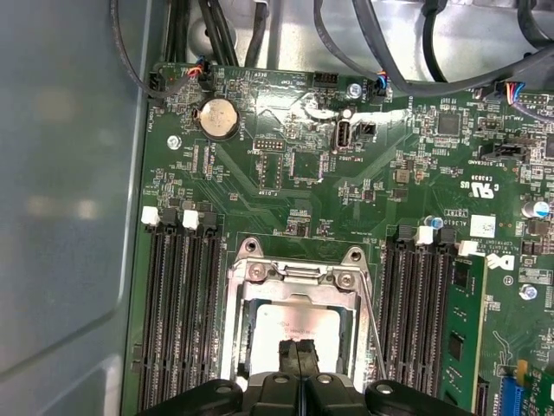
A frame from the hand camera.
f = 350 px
Q: How far is the cpu at (290, 328) from where the picture was taken?
A: 0.174 m B: 0.100 m
A: A
Q: Which has the lower depth value, the spot at pixel (291, 172) or the spot at pixel (112, 113)?
A: the spot at pixel (112, 113) B: the spot at pixel (291, 172)
A: A
Q: Is the spot at pixel (94, 134) nearer to the camera than the spot at pixel (316, 249), or the other way round?
A: the spot at pixel (94, 134) B: the spot at pixel (316, 249)
A: A
Q: What's the camera's distance to the spot at pixel (328, 17)?
A: 0.113 m B: 0.345 m C: 0.198 m D: 0.065 m
A: C
Q: Estimate how far the spot at pixel (316, 249) lies from the spot at pixel (126, 51) in the physical scene.
A: 0.136 m B: 0.090 m
A: A
Q: dist the cpu at (290, 328) to the spot at pixel (291, 172)?
A: 0.143 m B: 0.080 m
A: B
